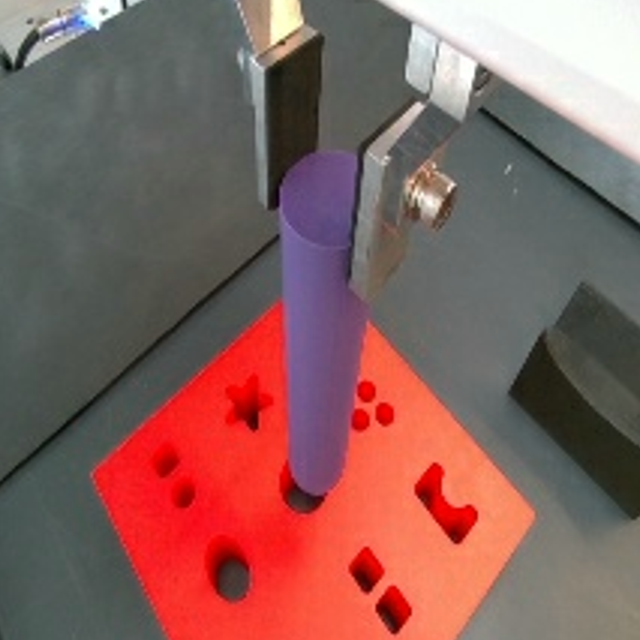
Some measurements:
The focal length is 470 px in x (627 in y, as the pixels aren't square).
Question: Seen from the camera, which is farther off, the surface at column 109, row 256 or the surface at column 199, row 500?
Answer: The surface at column 109, row 256

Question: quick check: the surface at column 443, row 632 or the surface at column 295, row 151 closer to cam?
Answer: The surface at column 295, row 151

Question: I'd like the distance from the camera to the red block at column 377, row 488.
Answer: 34.2 cm

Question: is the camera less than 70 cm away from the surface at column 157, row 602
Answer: Yes

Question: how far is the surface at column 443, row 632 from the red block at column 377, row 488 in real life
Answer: 8.0 cm

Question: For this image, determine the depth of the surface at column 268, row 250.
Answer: 49.9 cm

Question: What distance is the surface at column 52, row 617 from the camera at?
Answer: 34.1 cm

